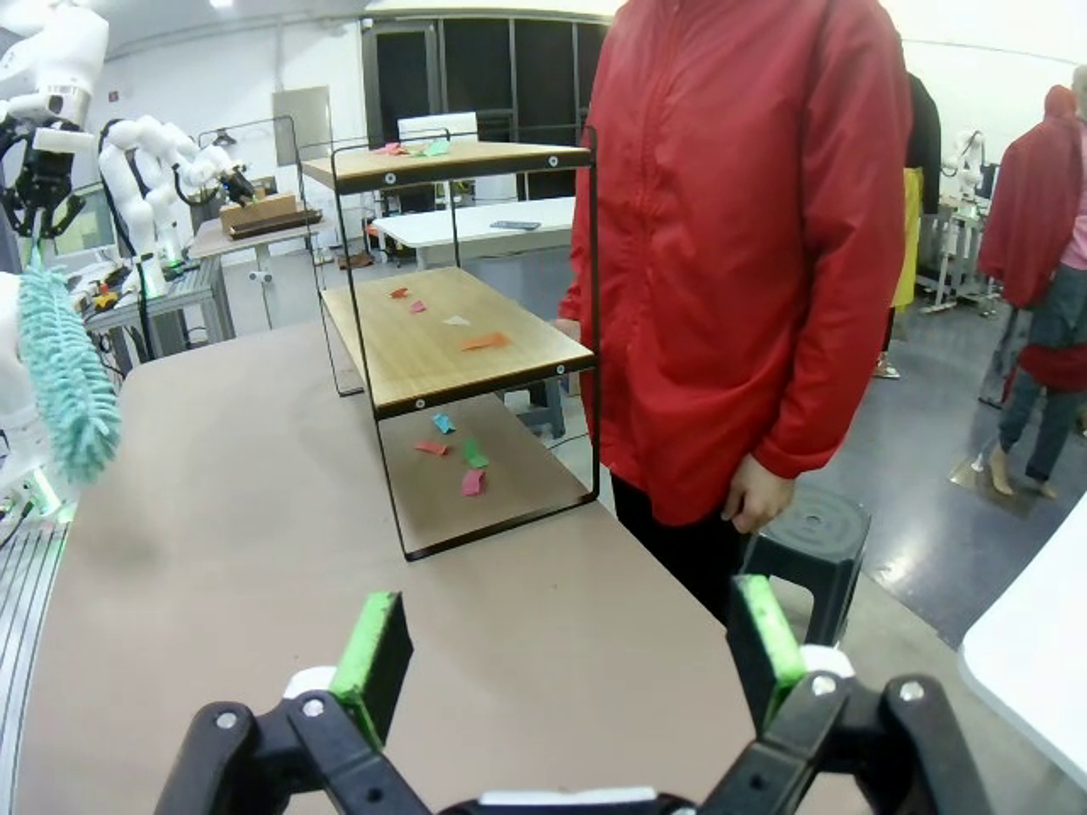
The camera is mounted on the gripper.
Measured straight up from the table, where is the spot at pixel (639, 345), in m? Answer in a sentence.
It's 0.129 m up.
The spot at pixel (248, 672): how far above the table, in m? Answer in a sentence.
Its height is 0.000 m.
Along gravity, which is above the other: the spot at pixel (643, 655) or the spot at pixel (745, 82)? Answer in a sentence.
The spot at pixel (745, 82) is higher.
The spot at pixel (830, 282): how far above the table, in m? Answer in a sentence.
Its height is 0.235 m.
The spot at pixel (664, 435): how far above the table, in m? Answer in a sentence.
It's 0.049 m up.
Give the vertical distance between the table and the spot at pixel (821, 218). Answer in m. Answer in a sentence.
Its height is 0.291 m.
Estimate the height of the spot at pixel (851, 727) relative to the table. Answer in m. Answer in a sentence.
Its height is 0.286 m.
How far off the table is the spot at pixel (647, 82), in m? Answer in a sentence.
It's 0.410 m up.
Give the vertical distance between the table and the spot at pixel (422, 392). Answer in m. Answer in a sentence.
Its height is 0.161 m.
